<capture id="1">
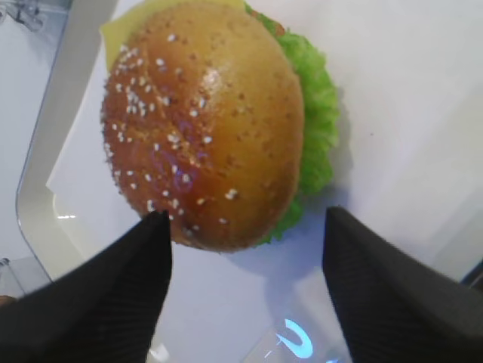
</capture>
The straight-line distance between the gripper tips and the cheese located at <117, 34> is 4 in.
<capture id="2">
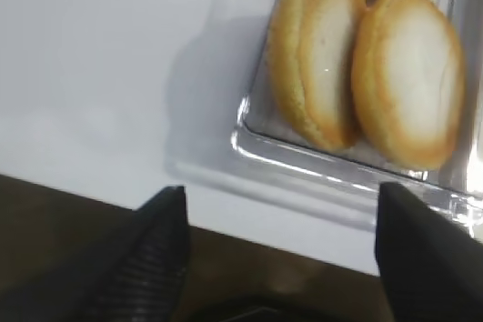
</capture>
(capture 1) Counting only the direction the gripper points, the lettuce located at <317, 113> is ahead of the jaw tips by 2 in.
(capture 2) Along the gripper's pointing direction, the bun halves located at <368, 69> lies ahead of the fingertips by 4 in.
